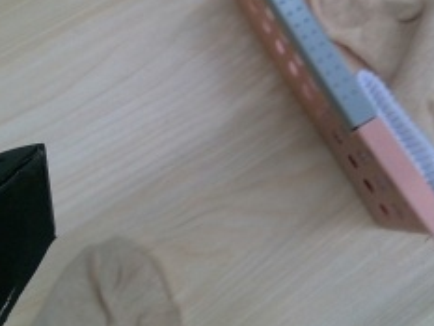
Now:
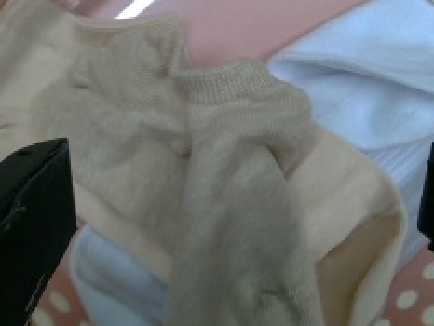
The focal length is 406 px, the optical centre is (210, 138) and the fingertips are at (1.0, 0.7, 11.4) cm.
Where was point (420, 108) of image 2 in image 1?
out of view
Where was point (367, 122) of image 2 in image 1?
out of view
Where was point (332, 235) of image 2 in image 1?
out of view
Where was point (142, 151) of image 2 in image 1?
[374, 20]
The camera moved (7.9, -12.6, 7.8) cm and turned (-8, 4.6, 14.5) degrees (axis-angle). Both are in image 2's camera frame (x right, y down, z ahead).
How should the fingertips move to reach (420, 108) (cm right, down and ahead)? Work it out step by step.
Same point in image 1: out of view, so can't triangulate
Estimated depth ≈ 14.9 cm
Right of the camera = (x - centre x) * depth / focal length = (420 - 210) * 14.9 / 406 = 7.7 cm
Down from the camera = (y - centre y) * depth / focal length = (108 - 138) * 14.9 / 406 = -1.1 cm
From the fingertips = (right, down, depth) - fingertips = (7.7, -1.1, 14.9) - (1.0, 0.7, 11.4) = (6.7, -1.8, 3.5) cm
Between the fingers? no
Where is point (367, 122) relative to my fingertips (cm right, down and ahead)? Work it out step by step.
Same point in image 1: out of view, so can't triangulate
Estimated depth ≈ 15.6 cm
Right of the camera = (x - centre x) * depth / focal length = (367 - 210) * 15.6 / 406 = 6.0 cm
Down from the camera = (y - centre y) * depth / focal length = (122 - 138) * 15.6 / 406 = -0.6 cm
From the fingertips = (right, down, depth) - fingertips = (6.0, -0.6, 15.6) - (1.0, 0.7, 11.4) = (5.0, -1.3, 4.2) cm
Between the fingers? no
